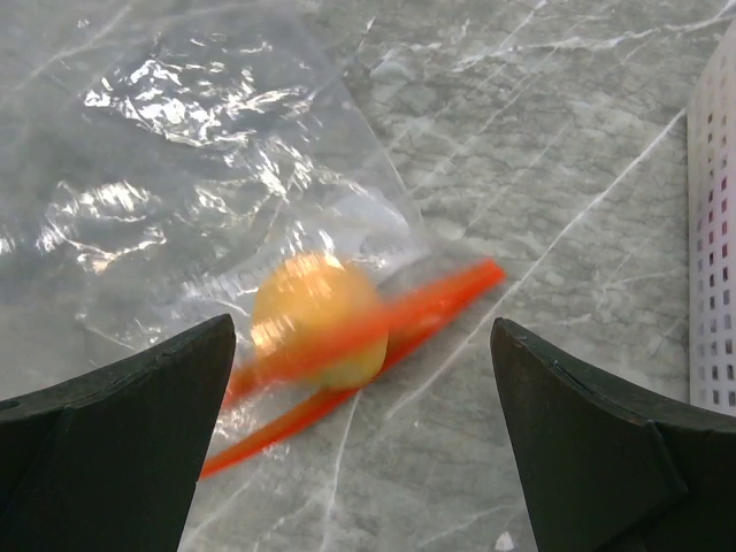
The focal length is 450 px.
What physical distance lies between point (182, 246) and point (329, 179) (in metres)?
0.088

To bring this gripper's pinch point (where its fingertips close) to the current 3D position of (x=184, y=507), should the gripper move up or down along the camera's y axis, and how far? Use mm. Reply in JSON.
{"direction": "down", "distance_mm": 41}

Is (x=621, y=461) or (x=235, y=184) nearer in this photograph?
(x=621, y=461)

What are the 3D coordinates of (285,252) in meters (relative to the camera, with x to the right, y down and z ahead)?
(-0.049, -0.011, 0.244)

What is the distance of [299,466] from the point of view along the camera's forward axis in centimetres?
22.3

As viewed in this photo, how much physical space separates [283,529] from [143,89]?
0.253 metres

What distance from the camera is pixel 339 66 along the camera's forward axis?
10.47 inches

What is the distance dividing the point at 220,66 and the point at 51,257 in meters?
0.143

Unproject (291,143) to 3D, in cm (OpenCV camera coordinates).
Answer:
(-4.8, -7.4, 25.6)

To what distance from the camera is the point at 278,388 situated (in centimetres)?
23.0

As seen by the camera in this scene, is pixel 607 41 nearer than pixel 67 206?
No

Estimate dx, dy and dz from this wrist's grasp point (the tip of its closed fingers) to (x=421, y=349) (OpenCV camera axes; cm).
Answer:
(2.8, 2.0, 8.5)

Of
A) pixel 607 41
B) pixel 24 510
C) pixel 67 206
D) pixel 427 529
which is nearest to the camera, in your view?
pixel 24 510

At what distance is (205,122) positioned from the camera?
258 millimetres

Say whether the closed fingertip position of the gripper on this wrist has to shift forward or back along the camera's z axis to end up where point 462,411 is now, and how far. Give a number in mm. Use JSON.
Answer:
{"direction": "forward", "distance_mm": 79}

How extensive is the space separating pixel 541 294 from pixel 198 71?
23.4 centimetres

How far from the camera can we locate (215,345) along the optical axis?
134 mm

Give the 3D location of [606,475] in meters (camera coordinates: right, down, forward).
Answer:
(0.039, 0.034, 0.076)

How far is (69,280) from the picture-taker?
0.240m

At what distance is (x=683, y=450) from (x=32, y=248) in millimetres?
296

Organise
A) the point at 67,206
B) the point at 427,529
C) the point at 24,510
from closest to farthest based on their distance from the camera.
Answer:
the point at 24,510
the point at 427,529
the point at 67,206

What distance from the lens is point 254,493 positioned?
220 millimetres

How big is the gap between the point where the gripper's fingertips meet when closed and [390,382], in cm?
9.0

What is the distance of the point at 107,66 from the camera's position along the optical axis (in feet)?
0.870

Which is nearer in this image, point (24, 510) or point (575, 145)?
point (24, 510)

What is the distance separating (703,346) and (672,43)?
0.184 m

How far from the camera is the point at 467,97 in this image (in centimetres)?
26.3
